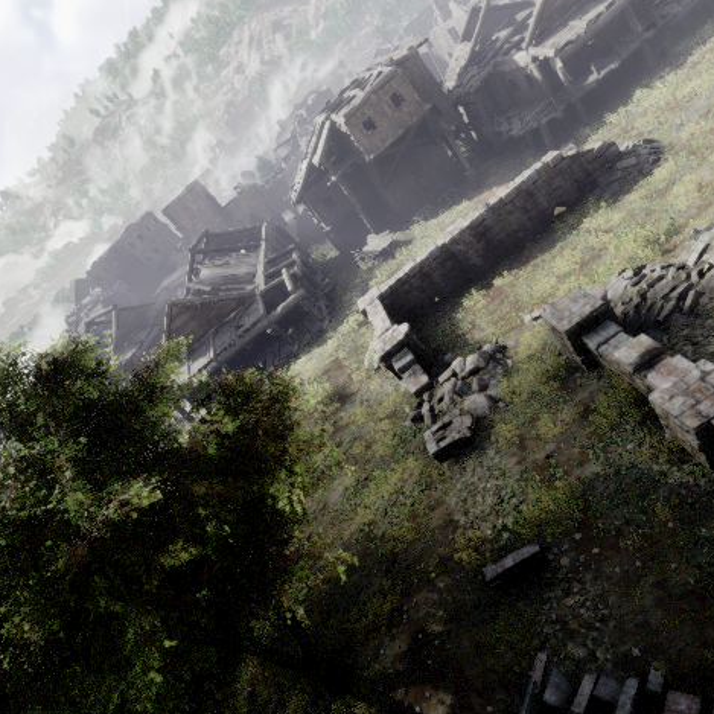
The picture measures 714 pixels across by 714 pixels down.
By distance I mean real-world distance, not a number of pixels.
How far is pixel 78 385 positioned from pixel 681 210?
18818mm

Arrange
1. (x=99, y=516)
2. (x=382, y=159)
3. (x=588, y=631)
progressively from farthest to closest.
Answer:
(x=382, y=159)
(x=588, y=631)
(x=99, y=516)

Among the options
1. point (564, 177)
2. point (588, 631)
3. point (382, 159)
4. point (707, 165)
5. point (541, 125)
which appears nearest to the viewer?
point (588, 631)

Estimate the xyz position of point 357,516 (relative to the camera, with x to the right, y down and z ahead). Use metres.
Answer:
(0.00, 5.01, 15.06)

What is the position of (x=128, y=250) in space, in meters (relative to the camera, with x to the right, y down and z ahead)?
(-31.68, -14.71, 68.60)

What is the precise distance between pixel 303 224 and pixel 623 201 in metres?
35.8

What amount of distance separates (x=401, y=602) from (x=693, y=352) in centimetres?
959

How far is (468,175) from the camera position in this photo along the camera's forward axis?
3284 centimetres

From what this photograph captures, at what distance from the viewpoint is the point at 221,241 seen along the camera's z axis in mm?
42973

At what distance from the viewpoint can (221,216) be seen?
61293 millimetres

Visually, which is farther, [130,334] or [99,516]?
[130,334]

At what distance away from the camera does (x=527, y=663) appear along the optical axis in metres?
8.86

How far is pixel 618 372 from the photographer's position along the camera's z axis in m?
12.3

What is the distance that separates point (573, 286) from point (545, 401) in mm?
5042

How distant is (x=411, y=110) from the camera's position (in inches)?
1273

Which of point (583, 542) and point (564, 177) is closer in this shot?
point (583, 542)

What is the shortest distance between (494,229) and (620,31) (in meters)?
18.5

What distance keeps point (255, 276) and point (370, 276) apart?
8.65m

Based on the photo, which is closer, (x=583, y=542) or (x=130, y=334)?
(x=583, y=542)

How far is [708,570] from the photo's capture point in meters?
8.31

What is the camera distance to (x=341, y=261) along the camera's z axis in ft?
134

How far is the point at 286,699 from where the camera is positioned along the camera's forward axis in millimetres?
11562

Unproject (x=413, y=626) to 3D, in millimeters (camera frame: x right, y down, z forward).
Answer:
(1284, 6164, 10873)
